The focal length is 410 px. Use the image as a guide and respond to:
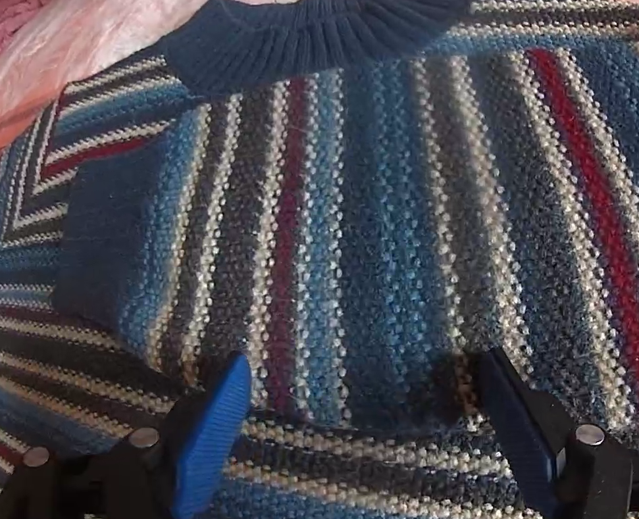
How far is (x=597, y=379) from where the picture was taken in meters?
0.093

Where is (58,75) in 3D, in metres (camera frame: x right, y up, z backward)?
(-0.277, 0.184, -0.323)

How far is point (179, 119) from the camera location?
19.0cm

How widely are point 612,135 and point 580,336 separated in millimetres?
76

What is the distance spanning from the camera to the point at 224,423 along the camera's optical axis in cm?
9.7

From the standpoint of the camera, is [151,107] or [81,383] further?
[151,107]

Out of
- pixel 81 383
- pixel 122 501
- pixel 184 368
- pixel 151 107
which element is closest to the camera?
pixel 122 501

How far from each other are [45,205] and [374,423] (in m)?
0.253

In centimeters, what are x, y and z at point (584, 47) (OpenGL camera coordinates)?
(11.2, 9.2, -12.9)

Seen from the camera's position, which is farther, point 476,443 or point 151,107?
point 151,107

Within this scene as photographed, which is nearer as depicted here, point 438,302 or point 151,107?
point 438,302

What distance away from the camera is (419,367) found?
118 mm

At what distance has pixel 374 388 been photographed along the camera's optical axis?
0.120 meters

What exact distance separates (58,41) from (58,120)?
9.05 inches

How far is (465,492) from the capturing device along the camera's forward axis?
0.359 ft

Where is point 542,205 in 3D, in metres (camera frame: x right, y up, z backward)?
(0.072, 0.017, -0.116)

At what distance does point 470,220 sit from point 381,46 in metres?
0.104

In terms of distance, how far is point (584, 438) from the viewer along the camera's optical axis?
2.54 inches

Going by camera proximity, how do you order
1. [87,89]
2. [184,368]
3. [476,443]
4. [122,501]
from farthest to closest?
[87,89], [184,368], [476,443], [122,501]

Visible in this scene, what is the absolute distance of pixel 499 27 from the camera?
6.07 inches

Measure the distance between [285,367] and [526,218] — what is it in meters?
0.094

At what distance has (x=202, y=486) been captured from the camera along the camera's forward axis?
0.077 metres

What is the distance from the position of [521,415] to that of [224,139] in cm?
16.0
